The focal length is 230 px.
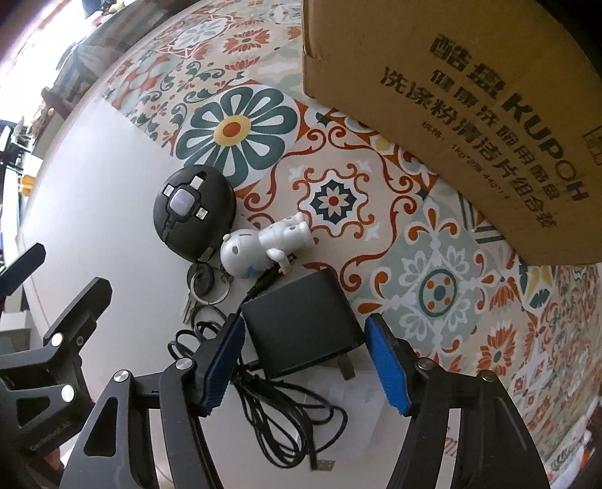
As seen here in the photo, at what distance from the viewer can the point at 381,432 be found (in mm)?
128

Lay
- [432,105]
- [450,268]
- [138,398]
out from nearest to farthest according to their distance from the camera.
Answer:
[138,398] → [432,105] → [450,268]

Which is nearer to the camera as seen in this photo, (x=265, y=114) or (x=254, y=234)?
(x=254, y=234)

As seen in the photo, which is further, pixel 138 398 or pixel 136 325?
pixel 136 325

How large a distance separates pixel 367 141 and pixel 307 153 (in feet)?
0.139

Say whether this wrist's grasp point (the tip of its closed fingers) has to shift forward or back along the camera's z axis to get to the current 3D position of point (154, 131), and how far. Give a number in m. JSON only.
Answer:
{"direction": "forward", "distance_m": 0.019}

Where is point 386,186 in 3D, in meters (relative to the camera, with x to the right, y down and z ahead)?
(0.054, -0.048, 0.140)

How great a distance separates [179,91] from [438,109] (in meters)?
0.212

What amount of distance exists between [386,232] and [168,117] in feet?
0.661

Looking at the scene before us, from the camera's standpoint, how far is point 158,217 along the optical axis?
0.117 metres

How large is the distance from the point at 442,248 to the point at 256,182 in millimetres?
130

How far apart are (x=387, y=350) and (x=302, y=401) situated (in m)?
0.064

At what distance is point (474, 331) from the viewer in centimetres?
13.1

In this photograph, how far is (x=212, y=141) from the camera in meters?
0.144

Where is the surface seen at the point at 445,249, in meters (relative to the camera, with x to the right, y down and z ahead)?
(0.095, -0.007, 0.136)

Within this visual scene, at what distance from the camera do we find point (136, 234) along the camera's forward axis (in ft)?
0.466

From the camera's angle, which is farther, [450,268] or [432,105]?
[450,268]

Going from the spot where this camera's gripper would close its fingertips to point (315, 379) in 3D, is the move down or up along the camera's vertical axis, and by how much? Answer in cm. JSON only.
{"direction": "down", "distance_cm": 3.0}

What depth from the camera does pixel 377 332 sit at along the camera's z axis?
96 millimetres

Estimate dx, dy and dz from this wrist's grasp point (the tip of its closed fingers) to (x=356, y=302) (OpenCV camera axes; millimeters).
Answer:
(30, -11, 6)

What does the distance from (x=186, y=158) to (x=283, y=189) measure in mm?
81

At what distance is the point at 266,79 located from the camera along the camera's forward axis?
0.486ft

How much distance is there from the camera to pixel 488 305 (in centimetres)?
13.2

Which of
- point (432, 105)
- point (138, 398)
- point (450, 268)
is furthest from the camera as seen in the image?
point (450, 268)

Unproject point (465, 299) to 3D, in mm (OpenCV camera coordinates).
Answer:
(113, 29, 133)

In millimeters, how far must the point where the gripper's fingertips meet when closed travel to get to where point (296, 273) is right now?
30

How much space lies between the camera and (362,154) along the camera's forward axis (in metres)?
0.141
